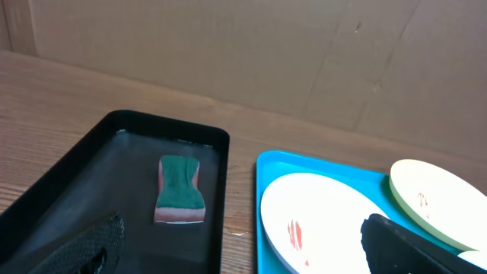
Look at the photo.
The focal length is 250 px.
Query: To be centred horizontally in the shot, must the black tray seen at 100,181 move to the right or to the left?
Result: right
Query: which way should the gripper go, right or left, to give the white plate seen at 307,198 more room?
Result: left
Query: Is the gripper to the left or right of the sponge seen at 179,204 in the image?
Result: right
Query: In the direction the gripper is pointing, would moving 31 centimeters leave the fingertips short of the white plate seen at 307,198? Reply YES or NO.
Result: NO
